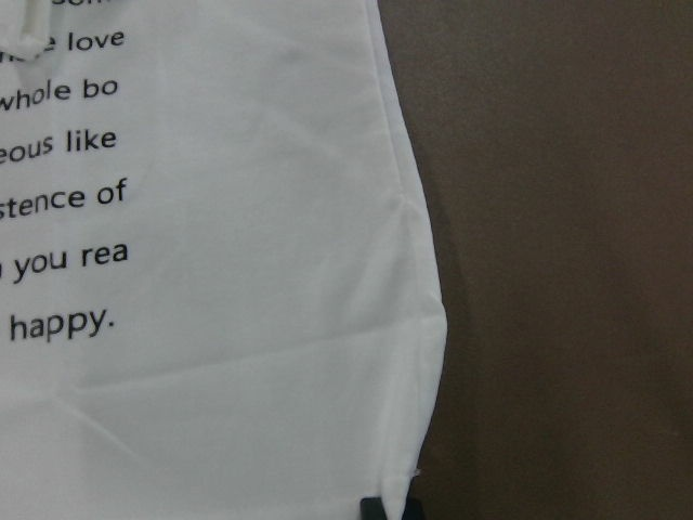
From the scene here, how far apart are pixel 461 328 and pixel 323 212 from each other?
2.42 inches

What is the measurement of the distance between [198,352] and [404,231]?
0.080 meters

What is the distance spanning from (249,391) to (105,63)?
0.139m

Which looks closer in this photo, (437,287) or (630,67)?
(437,287)

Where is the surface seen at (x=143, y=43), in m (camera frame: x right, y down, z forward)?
(-0.081, -0.085, 0.197)

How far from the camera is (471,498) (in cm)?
15.1

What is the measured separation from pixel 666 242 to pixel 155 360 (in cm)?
17.6

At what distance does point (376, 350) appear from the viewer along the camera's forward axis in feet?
0.530

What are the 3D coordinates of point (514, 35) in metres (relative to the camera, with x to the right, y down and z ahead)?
(0.065, -0.087, 0.195)

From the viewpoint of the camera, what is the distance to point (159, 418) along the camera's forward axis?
15.9cm

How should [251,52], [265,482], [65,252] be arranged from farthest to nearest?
[251,52] > [65,252] > [265,482]

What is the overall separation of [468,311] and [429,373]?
2.5cm

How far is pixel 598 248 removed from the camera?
170 mm

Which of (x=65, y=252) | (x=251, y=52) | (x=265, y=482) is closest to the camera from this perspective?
(x=265, y=482)

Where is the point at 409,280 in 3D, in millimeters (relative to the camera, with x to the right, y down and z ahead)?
(21, 7, 168)

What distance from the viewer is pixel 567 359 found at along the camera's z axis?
161 millimetres

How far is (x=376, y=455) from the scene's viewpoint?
15.3 cm

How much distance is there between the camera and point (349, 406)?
157mm

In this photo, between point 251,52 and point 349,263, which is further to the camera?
point 251,52

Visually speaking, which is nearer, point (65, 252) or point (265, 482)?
point (265, 482)

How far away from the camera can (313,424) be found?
157mm

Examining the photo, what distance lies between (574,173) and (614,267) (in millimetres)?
36

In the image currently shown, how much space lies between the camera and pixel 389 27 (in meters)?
0.197
